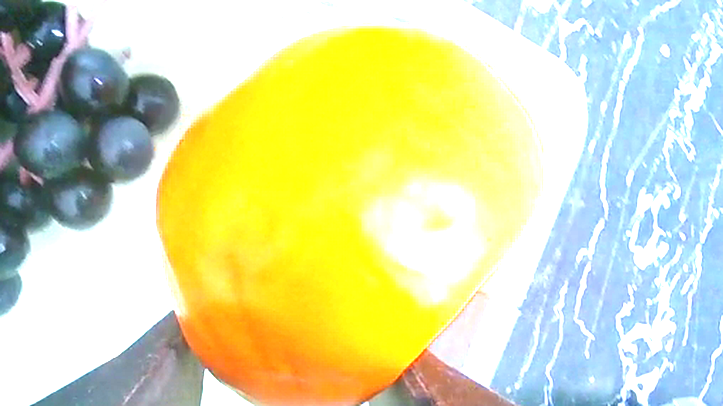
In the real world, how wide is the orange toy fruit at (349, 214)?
About 6.9 cm.
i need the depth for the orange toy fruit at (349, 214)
Close to 8.8 cm.
